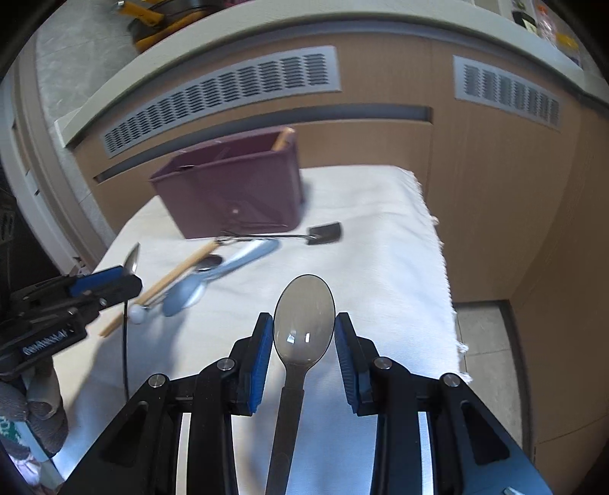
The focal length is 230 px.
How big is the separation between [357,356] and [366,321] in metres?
0.097

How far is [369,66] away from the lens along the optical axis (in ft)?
0.839

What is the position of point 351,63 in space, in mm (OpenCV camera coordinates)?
(73, -294, 257)

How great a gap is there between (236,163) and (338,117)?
22.0 centimetres

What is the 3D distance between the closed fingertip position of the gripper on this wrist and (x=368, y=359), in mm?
55

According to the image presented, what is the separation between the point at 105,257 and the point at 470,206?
72.6cm

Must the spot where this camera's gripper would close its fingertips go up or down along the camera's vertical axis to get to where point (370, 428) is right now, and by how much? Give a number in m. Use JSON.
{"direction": "down", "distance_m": 0.074}

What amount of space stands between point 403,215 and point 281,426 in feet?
0.796

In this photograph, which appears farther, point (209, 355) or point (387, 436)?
point (209, 355)

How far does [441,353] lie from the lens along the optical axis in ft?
0.469

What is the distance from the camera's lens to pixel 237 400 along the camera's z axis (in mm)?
63

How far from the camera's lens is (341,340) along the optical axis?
0.327ft

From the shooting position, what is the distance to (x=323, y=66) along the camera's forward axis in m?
0.268

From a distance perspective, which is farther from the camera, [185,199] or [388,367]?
[185,199]

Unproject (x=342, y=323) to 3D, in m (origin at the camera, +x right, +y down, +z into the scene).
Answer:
(0.019, 0.031, 0.107)

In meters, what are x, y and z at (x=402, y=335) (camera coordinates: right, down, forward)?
(0.075, 0.058, 0.158)

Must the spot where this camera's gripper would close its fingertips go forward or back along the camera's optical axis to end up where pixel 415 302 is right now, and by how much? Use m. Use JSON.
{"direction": "forward", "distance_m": 0.046}

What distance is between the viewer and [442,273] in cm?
19.6

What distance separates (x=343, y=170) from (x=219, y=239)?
228 mm

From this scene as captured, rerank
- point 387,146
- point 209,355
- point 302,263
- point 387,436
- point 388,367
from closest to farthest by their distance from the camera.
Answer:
point 387,436
point 388,367
point 209,355
point 302,263
point 387,146

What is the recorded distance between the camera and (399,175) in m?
0.326

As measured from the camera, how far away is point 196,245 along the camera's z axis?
0.292m

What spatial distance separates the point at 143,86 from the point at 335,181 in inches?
17.45

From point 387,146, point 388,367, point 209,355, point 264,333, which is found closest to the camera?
point 388,367

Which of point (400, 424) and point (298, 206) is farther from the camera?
point (298, 206)

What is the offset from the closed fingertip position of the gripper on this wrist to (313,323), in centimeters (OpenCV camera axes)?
(0.4, -0.4, -1.4)

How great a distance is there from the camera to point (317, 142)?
36.4 centimetres
